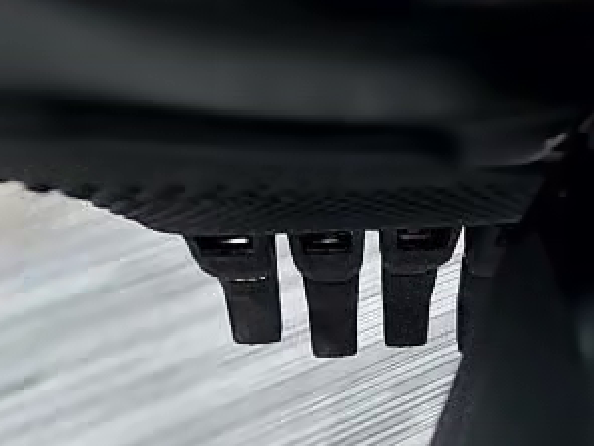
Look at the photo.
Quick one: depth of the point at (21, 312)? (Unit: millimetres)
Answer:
Approximately 659 mm.
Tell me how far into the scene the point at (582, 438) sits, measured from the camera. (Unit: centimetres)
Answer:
Approximately 5.8 cm.
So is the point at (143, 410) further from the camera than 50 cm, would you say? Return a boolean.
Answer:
True
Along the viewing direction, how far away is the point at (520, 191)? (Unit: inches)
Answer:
Approximately 3.0 in.
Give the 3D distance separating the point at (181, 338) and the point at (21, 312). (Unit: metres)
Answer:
Approximately 0.165 m.
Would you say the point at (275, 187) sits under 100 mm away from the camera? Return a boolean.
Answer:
True
